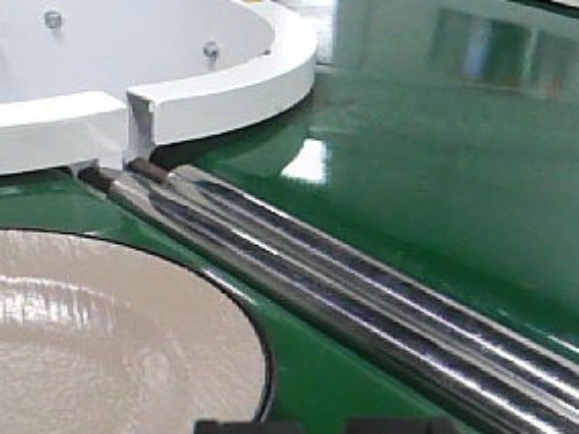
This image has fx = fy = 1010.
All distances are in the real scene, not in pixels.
Please give distance of the spot at (194, 29) from the spot at (104, 11). Reply in plain English.
Just about 0.11 meters.

The spot at (194, 29) nearer to the lens than the spot at (245, 274)? Write 1 for yes and 0 for no.
0

What distance separates the spot at (427, 76) from the spot at (96, 31)? Reply in plain English.
Roughly 0.39 meters.

What's the z-distance of the spot at (427, 76) from the camera? Reply in plain English.
Estimated at 0.94 meters.

how far is it the spot at (441, 351) to the spot at (245, 274)
Reply in plain English.
Roughly 0.12 meters in a straight line.

Say the depth of the spot at (441, 351). Reply in plain English.
Somewhere near 0.48 meters.

Camera distance of the spot at (96, 31)? Reply in plain English.
Roughly 1.11 meters.

